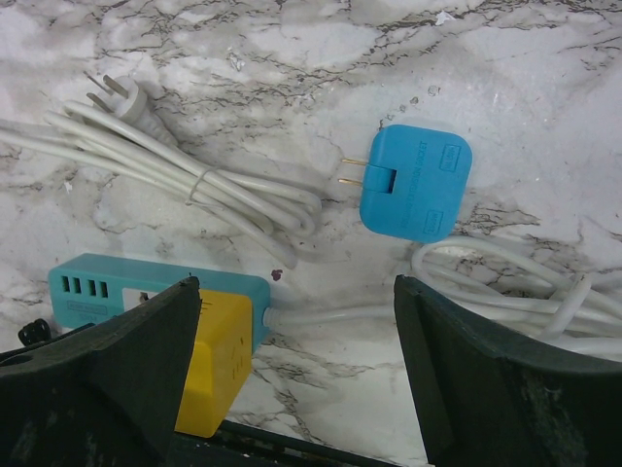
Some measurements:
Give an estimate of the distance between the blue adapter located at (414,185) and the spot at pixel (541,277).
Answer:
Roughly 0.091 m.
Give an estimate of the distance between the spot at pixel (516,140) and the spot at pixel (368,51).
Answer:
Roughly 0.100 m.
Give an estimate of the distance between the spot at pixel (492,174) and the spot at pixel (58,119).
Answer:
Roughly 0.254 m.
